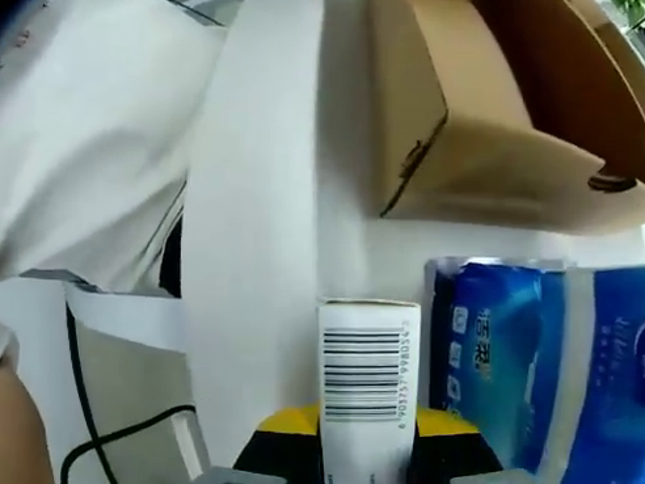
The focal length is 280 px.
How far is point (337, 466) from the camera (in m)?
0.070
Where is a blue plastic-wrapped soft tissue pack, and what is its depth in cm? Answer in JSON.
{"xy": [578, 367], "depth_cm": 5.1}
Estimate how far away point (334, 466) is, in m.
0.070
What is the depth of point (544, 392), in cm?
6.5
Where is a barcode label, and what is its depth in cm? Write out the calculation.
Pixel: (359, 354)
Opposite edges: (324, 374), (399, 374)
Size in the image = 399 − 324 = 75 px
Actual size ≈ 2.1 cm
Depth = focal length × actual size ÷ size in the image = 280 × 2.1 ÷ 75 = 7.8 cm
